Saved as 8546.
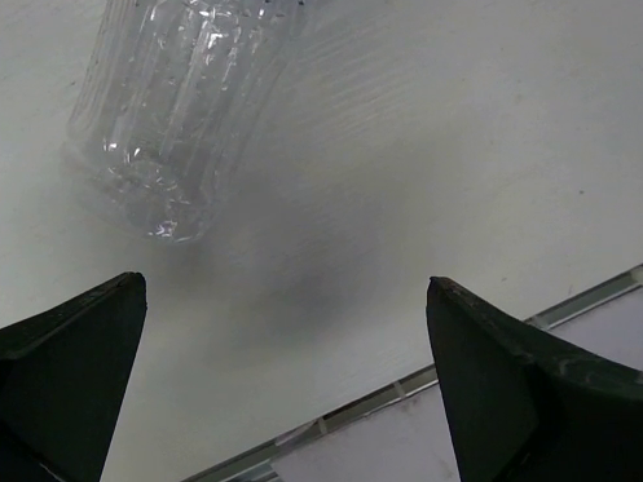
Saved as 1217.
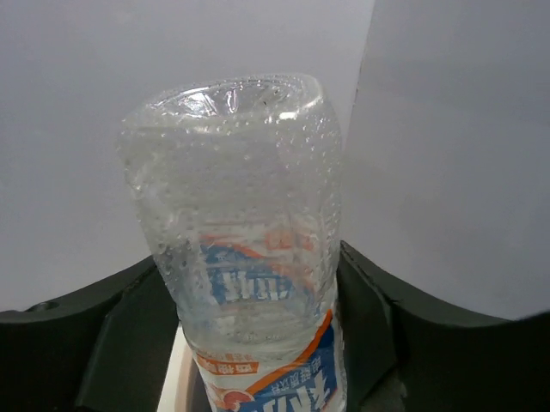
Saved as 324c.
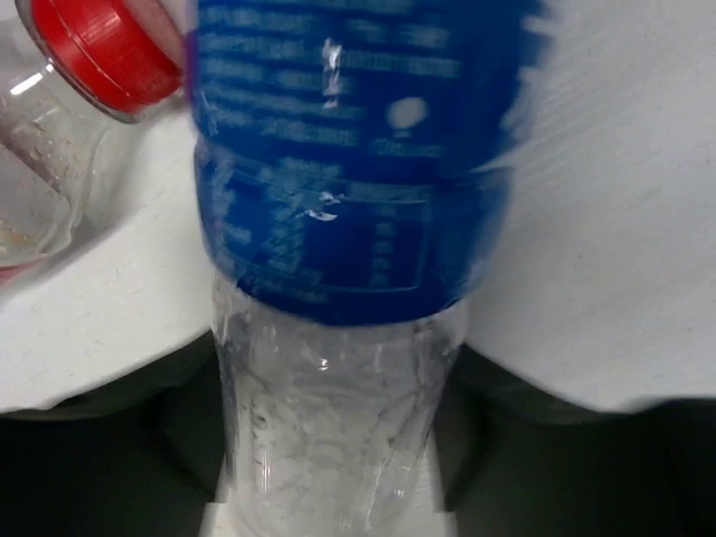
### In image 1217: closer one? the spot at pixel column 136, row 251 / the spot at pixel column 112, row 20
the spot at pixel column 112, row 20

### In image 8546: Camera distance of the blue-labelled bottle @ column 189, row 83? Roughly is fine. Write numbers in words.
two hundred one millimetres

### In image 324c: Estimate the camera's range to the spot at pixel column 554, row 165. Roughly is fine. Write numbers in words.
one hundred twenty-one millimetres

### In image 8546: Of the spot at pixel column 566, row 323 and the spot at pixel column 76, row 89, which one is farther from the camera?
the spot at pixel column 566, row 323

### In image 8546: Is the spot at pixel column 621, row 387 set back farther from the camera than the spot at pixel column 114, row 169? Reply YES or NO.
NO

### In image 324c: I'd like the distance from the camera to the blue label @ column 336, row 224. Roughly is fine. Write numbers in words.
ninety-three millimetres

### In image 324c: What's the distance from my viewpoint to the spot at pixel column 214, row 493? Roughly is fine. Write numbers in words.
one hundred seven millimetres

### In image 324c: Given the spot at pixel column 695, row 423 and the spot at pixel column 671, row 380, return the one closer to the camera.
the spot at pixel column 695, row 423

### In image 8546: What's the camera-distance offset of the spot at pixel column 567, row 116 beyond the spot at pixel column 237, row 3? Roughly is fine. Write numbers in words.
fifty-five millimetres

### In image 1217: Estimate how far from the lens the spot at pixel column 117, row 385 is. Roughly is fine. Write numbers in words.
eighty-two millimetres

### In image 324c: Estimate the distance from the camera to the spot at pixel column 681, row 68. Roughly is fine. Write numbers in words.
one hundred seven millimetres

